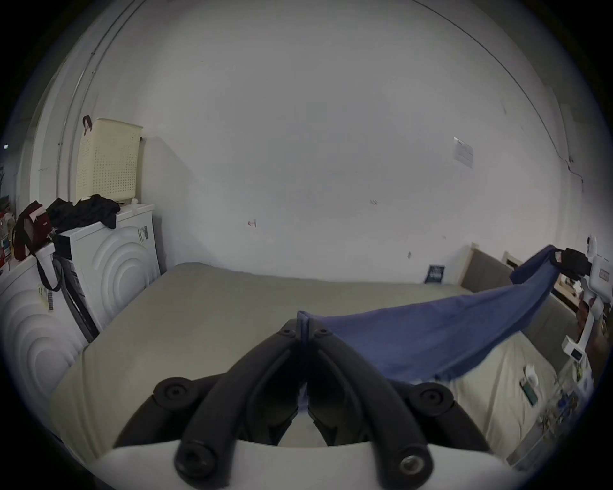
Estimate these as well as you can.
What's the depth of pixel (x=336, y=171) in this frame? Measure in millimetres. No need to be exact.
around 876 millimeters

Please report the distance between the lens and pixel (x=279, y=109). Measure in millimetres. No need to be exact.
around 752 millimeters

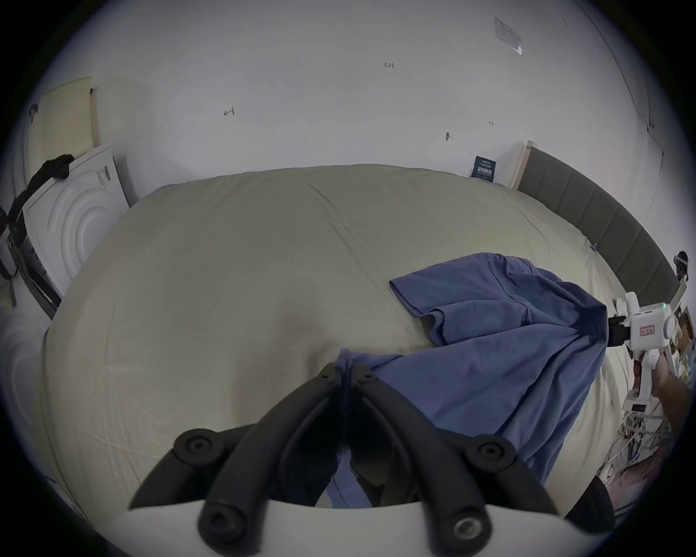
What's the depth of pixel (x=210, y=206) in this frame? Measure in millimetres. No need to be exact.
around 442 millimeters

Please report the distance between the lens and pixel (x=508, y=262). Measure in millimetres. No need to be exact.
around 290 millimeters

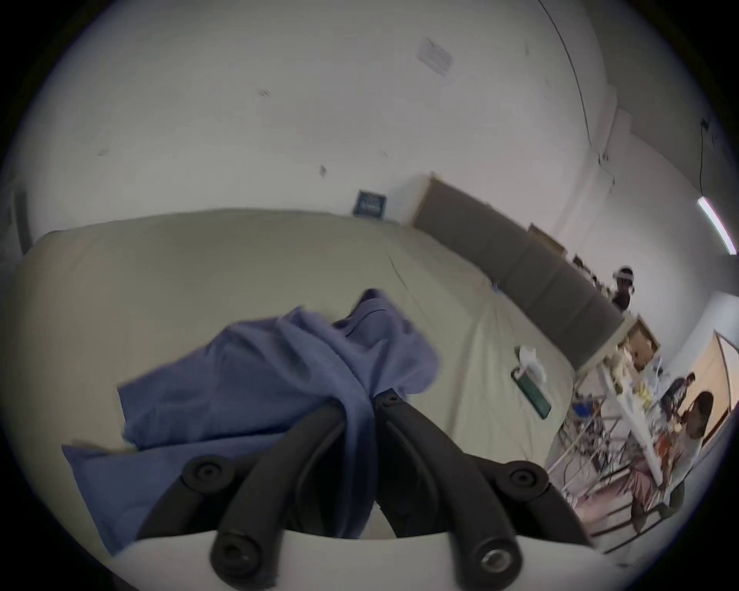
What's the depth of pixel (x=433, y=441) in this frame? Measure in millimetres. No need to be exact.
around 63 millimeters

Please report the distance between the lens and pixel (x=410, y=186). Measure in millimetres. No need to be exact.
around 1133 millimeters

